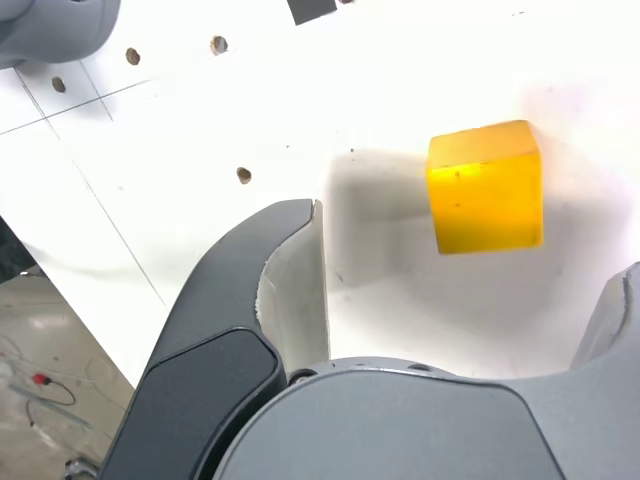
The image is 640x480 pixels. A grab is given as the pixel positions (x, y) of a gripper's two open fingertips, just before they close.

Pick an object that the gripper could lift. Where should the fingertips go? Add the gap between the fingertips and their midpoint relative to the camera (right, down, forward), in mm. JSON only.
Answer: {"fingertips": [[409, 188], [559, 167]], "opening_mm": 64, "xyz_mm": [75, -28, 178]}

